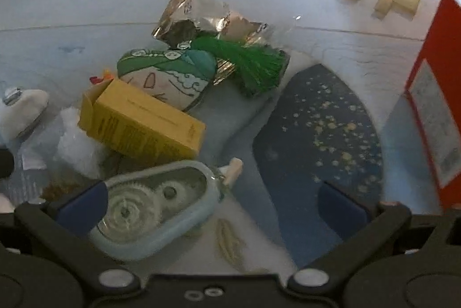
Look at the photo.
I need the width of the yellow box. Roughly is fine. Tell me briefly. 4 cm wide.
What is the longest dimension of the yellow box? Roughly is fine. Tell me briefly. Around 8 cm long.
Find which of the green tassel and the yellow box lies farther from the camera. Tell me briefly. The green tassel is further.
